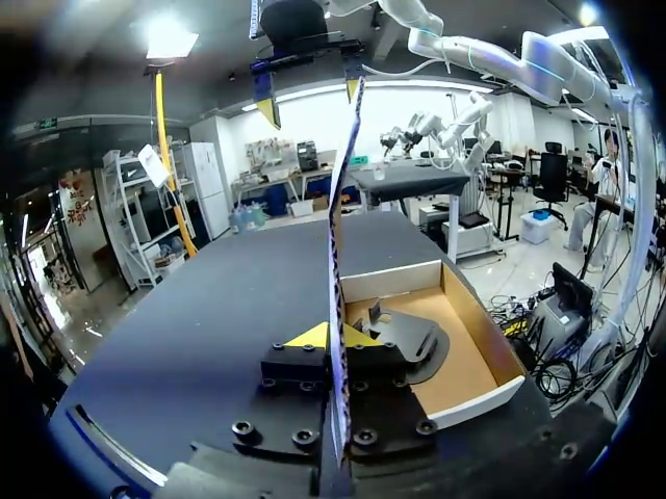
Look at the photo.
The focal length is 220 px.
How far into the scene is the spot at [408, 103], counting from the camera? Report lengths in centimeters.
398
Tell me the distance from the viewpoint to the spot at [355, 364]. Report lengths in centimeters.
8
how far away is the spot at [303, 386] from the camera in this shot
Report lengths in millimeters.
72
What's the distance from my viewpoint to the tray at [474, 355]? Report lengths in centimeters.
16
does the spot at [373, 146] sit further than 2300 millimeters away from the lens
yep
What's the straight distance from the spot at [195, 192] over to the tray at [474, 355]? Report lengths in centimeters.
425
